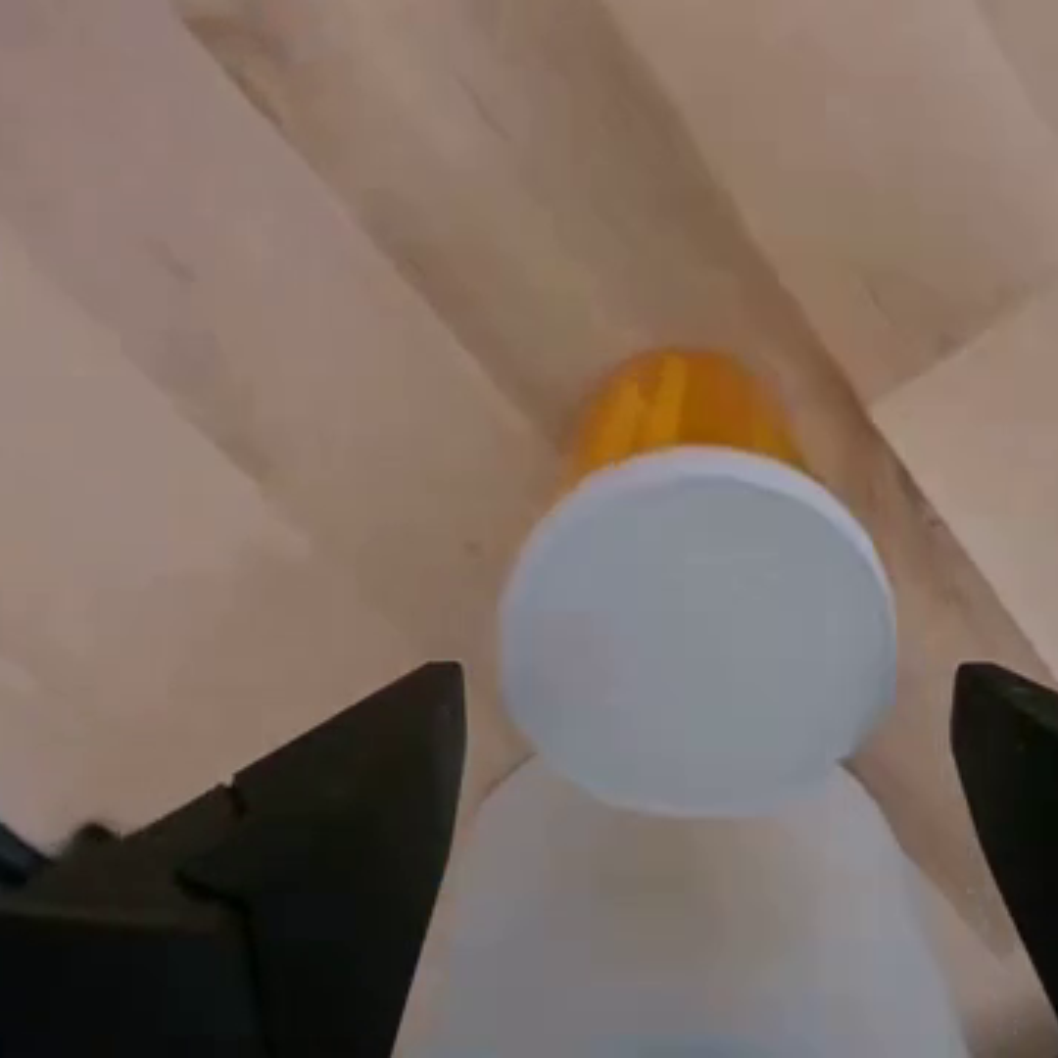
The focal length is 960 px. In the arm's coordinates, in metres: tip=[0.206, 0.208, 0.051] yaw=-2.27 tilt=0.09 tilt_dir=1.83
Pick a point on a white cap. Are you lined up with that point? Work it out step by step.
White cap: pixel (700, 630)
Where the gripper would land: (723, 700)
Gap right in the image ≈ -0.002 m
Gap up in the image ≈ 0.015 m
Image right, in the arm's axes = (cos(yaw), sin(yaw)) = (cos(-2.27), sin(-2.27)) = (-0.644, -0.765)
Image up, in the arm's axes = (-sin(yaw), cos(yaw)) = (0.765, -0.644)
Move = gap right × image right + gap up × image up = -0.002 × (-0.644, -0.765) + 0.015 × (0.765, -0.644) = (0.013, -0.008) m
New position = tip + move = (0.206, 0.208) + (0.013, -0.008) = (0.219, 0.200) m
Length of the move = √(0.013² + (-0.008)²) = 0.015 m
Lined up (within 0.02 m)? 0.015 < 0.02, so yes
